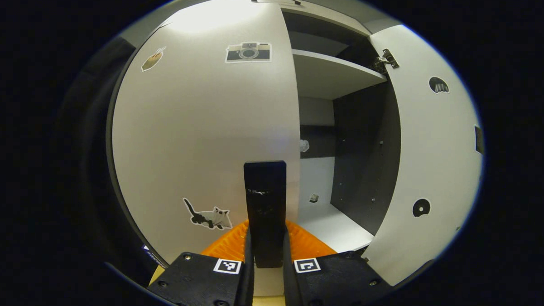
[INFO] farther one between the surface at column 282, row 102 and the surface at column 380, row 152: The surface at column 380, row 152
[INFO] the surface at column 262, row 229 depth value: 4.1 inches
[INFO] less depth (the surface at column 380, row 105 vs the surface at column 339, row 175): The surface at column 380, row 105
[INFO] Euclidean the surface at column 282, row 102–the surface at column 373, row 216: 14.4 inches
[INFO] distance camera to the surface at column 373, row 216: 10.4 inches
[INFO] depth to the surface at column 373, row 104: 10.8 inches
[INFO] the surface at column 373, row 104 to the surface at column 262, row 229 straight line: 14.7 inches
